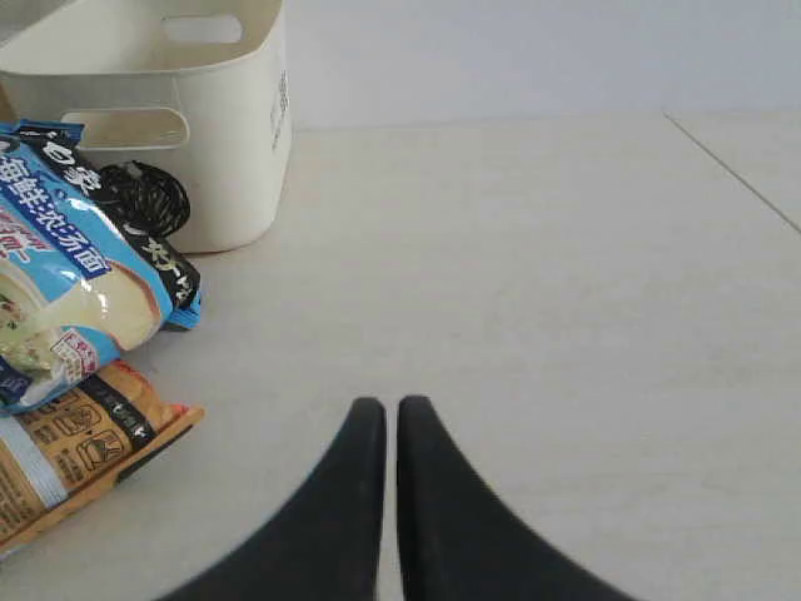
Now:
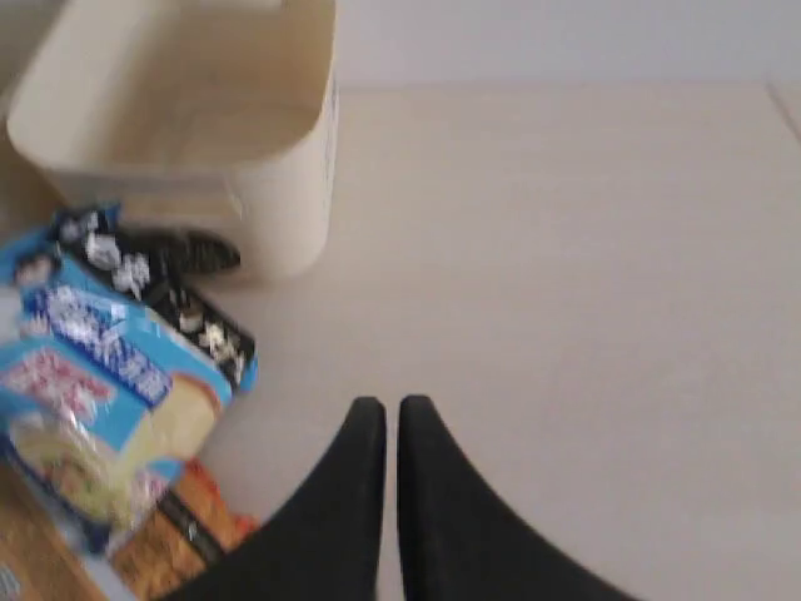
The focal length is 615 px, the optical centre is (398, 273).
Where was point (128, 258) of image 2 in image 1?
[81, 169]
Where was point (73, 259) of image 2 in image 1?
[30, 148]
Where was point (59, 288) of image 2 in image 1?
[12, 160]
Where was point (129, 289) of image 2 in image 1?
[78, 185]
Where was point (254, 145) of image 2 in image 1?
hidden
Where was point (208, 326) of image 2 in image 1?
[152, 243]
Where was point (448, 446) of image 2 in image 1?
on the gripper
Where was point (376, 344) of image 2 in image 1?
[323, 291]
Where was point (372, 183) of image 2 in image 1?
[322, 188]
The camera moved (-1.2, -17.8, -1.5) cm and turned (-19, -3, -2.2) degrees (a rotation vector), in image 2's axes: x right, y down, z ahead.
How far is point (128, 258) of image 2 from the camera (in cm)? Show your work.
In image 1: (81, 169)
Lens distortion: small
Without the rotation = (81, 169) rotated by (19, 3, 2.2) degrees = (93, -69)
Disparity in y = -69 - 258 = -327 px
Pixels from centre = -69 - 273 = -342 px
Depth = (focal length * move down - pixels from centre * move ahead) / disparity = (615 * (-17.8) - (-342) * (-1.5)) / (-327) = (-10947 - 513) / (-327) = -11460 / (-327) = 35.0 cm
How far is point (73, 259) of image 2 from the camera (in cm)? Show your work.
In image 1: (30, 148)
Lens distortion: small
Without the rotation = (30, 148) rotated by (19, 3, 2.2) degrees = (35, -97)
Disparity in y = -97 - 259 = -356 px
Pixels from centre = -97 - 273 = -370 px
Depth = (focal length * move down - pixels from centre * move ahead) / disparity = (615 * (-17.8) - (-370) * (-1.5)) / (-356) = (-10947 - 555) / (-356) = -11502 / (-356) = 32.3 cm
